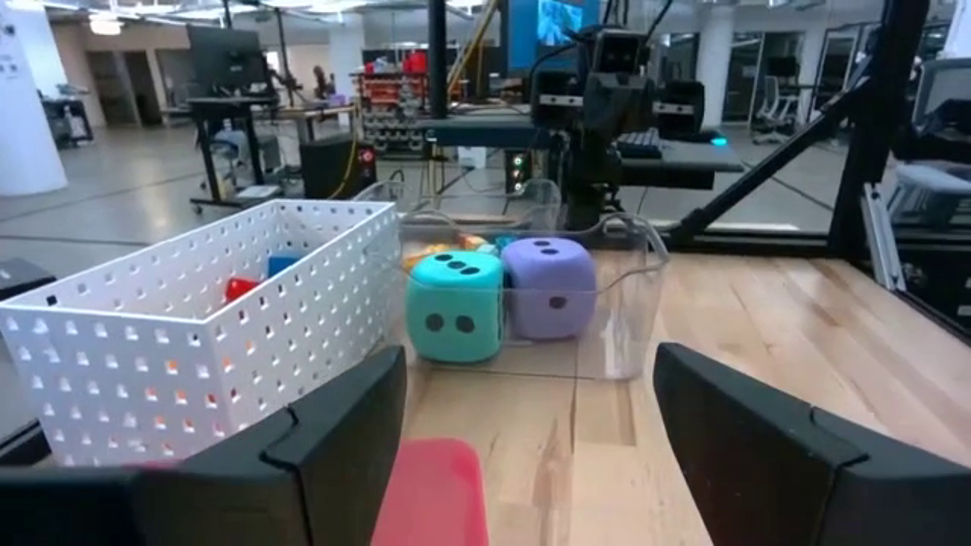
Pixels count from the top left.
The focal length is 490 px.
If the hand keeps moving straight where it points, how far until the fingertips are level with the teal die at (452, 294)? 28.8 centimeters
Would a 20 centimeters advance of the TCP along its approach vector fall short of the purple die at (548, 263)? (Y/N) Y
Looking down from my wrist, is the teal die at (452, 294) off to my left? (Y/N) Y
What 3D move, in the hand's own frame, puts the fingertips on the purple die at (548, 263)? 4.3 centimeters to the right, 8.7 centimeters down, 33.6 centimeters forward
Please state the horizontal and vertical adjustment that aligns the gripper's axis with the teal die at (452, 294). 4.2 centimeters to the left, 9.9 centimeters down
